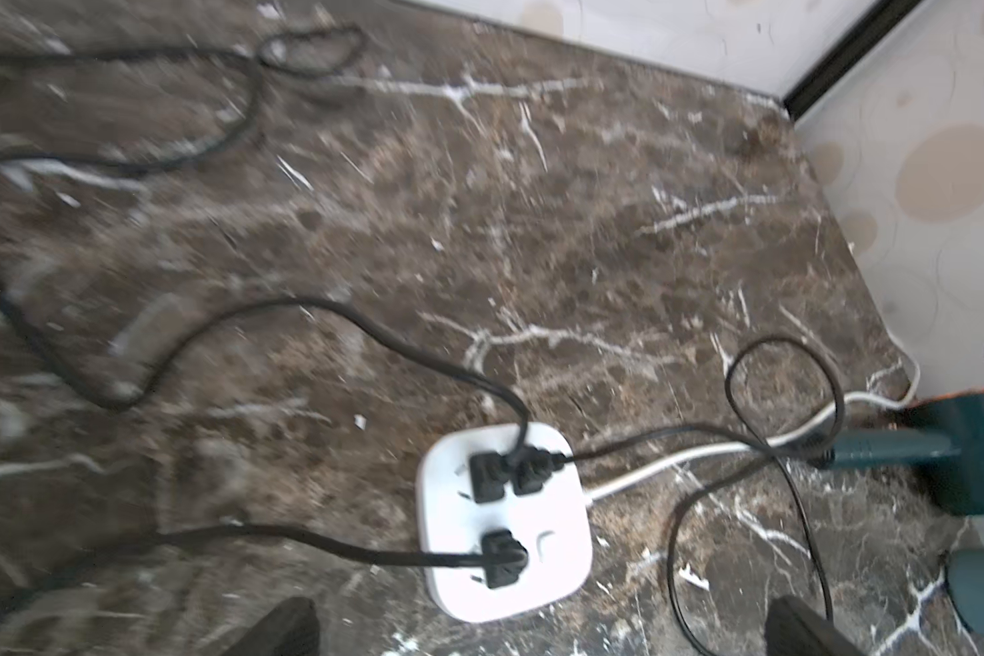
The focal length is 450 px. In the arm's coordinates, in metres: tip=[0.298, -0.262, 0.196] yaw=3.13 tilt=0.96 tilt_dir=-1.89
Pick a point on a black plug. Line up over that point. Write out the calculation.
Black plug: at (498, 541)
Where the gripper would land: (408, 600)
Error right in the picture ≈ 0.040 m
Error up in the picture ≈ 0.028 m
Picture right, in the arm's axes = (cos(yaw), sin(yaw)) = (cos(3.13), sin(3.13)) = (-1.000, 0.012)
Picture up, in the arm's axes = (-sin(yaw), cos(yaw)) = (-0.012, -1.000)
Move = error right × picture right + error up × picture up = 0.040 × (-1.000, 0.012) + 0.028 × (-0.012, -1.000) = (-0.040, -0.028) m
New position = tip + move = (0.298, -0.262) + (-0.040, -0.028) = (0.258, -0.290) m
Distance to move = √((-0.040)² + (-0.028)²) = 0.049 m
Lined up already (within 0.02 m)? 0.049 ≥ 0.02, so no
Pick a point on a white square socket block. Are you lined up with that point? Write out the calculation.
White square socket block: at (547, 518)
Where the gripper would land: (408, 600)
Error right in the picture ≈ 0.073 m
Error up in the picture ≈ 0.042 m
Picture right, in the arm's axes = (cos(yaw), sin(yaw)) = (cos(3.13), sin(3.13)) = (-1.000, 0.012)
Picture up, in the arm's axes = (-sin(yaw), cos(yaw)) = (-0.012, -1.000)
Move = error right × picture right + error up × picture up = 0.073 × (-1.000, 0.012) + 0.042 × (-0.012, -1.000) = (-0.074, -0.041) m
New position = tip + move = (0.298, -0.262) + (-0.074, -0.041) = (0.224, -0.303) m
Distance to move = √((-0.074)² + (-0.041)²) = 0.085 m
Lined up (within 0.02 m)? 0.085 ≥ 0.02, so no
